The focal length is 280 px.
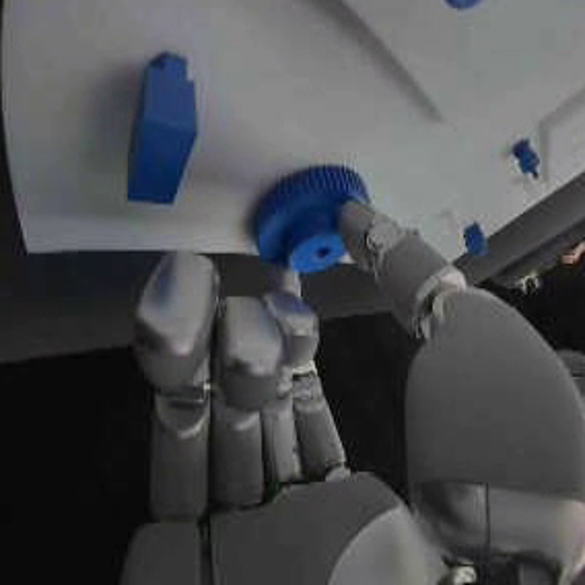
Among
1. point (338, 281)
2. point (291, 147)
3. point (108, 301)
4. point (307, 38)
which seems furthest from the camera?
point (338, 281)

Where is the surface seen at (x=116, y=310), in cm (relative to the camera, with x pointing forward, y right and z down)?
(16.9, -11.8, 0.7)

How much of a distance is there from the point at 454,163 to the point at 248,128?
0.120 m

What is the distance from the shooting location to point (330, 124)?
10.0 centimetres

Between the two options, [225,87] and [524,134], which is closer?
[225,87]

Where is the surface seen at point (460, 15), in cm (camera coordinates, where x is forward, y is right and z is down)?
(5.9, 4.6, -6.9)

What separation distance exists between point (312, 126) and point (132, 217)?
0.077m

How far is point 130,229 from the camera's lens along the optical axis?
0.111 meters

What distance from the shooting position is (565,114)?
0.327 ft

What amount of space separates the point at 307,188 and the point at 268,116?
0.111ft

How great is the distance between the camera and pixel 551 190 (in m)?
0.210

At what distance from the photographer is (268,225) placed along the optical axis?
0.417 feet

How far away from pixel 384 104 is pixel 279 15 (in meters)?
0.052

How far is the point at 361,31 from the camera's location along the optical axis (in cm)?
6.9

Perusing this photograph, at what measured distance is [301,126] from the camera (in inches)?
3.83

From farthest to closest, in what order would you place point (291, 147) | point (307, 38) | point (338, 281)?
1. point (338, 281)
2. point (291, 147)
3. point (307, 38)

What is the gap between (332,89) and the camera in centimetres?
8.6

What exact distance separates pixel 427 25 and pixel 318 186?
0.221ft

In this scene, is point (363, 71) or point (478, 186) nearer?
point (363, 71)

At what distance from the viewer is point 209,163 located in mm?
99

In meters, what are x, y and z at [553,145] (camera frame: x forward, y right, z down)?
(0.124, 0.169, -0.086)

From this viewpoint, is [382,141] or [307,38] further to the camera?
[382,141]

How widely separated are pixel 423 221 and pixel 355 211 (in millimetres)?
114
